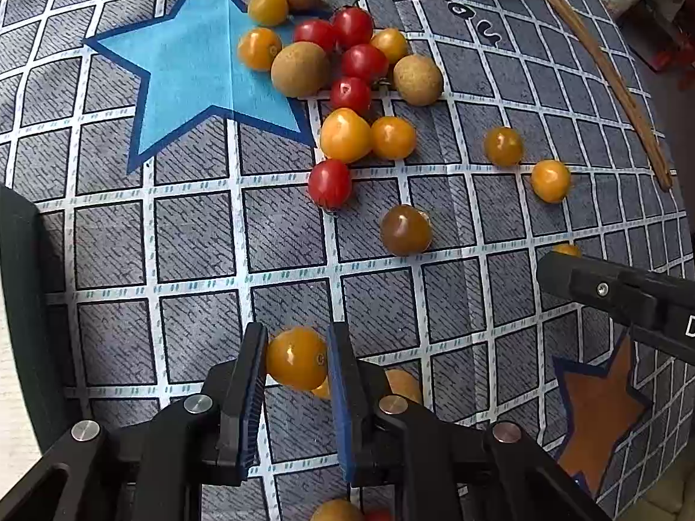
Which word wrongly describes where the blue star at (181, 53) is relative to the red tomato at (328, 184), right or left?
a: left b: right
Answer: b
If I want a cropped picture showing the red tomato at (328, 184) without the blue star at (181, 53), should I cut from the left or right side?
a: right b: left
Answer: b
